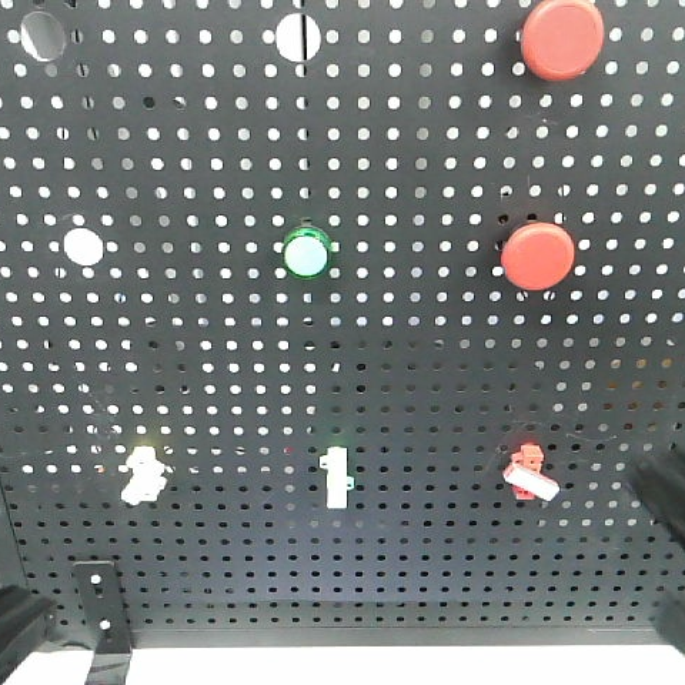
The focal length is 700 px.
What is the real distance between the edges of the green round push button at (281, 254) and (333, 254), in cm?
3.0
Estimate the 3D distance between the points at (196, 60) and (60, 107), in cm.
7.7
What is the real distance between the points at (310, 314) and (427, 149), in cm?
11.7
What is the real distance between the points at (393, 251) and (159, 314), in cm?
14.3
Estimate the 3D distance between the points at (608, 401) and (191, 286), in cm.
27.2
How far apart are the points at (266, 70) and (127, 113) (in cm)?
7.7
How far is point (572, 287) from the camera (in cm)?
41.2
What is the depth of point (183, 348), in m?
0.428
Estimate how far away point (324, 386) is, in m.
0.441
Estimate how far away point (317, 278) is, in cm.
41.2
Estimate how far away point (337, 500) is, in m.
0.460
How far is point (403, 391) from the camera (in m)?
0.443
